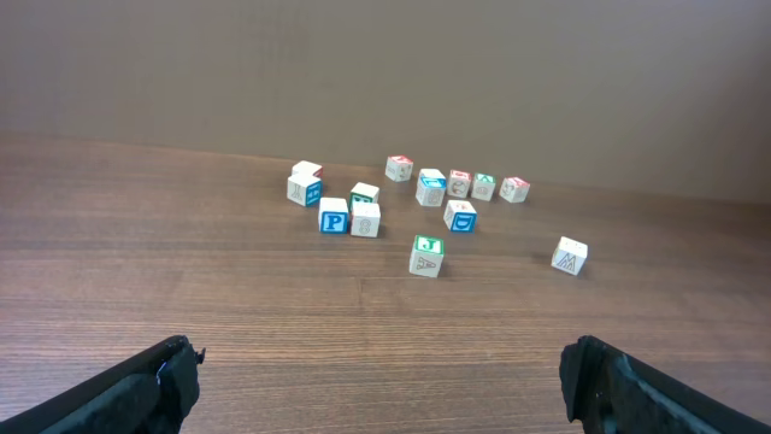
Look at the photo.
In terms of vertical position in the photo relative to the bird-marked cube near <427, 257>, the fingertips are further down.
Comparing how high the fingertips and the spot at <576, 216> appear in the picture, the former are lower.
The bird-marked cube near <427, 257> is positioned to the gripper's right.
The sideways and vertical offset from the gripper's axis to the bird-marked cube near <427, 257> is 4.0cm to the right and 13.9cm down.
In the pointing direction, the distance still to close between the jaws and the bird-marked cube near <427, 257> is 26.9cm.
